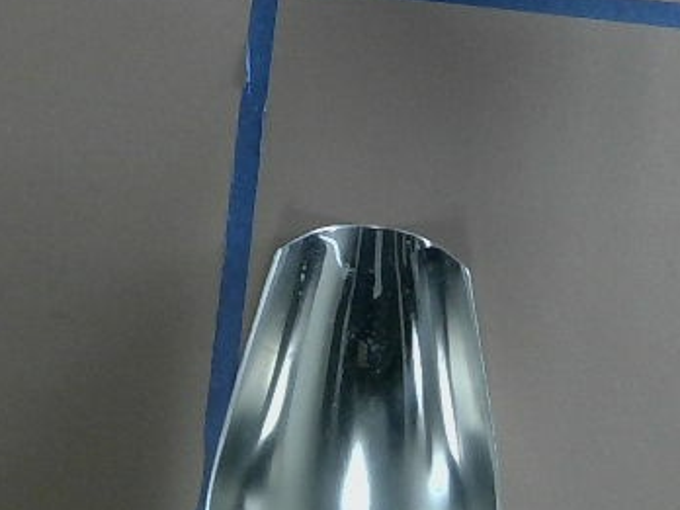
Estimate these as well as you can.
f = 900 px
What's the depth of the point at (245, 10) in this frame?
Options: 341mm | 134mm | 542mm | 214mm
341mm
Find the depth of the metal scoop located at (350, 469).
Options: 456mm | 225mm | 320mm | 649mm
320mm
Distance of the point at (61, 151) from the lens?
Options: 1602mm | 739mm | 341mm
341mm
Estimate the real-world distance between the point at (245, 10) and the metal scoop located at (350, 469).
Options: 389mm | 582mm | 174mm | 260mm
174mm
